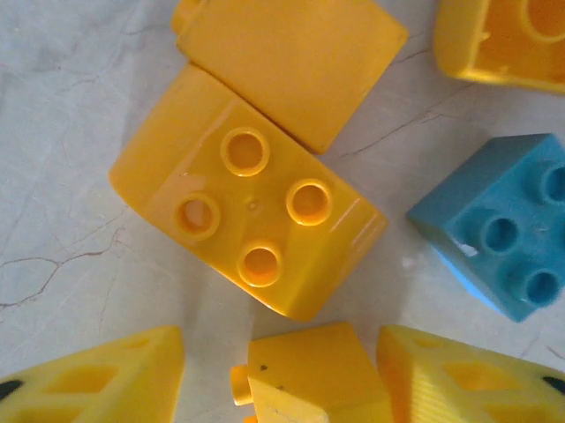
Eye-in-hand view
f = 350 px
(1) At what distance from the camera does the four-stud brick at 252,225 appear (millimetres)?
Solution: 70 mm
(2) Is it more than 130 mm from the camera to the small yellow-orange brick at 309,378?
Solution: no
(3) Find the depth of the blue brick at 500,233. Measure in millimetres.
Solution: 75 mm
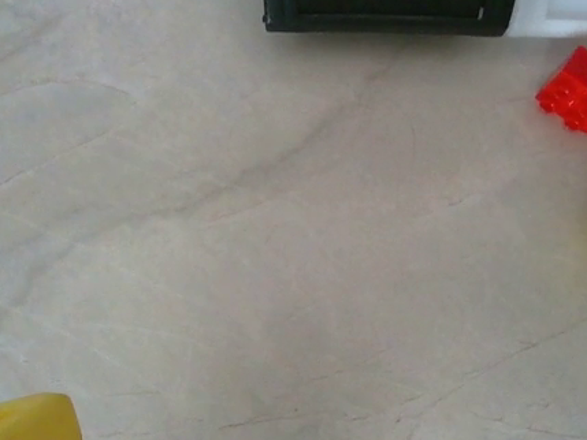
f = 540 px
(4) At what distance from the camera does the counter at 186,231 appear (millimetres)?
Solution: 268 mm
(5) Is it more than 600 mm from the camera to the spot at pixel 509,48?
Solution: no
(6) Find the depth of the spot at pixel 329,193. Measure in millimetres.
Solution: 271 mm
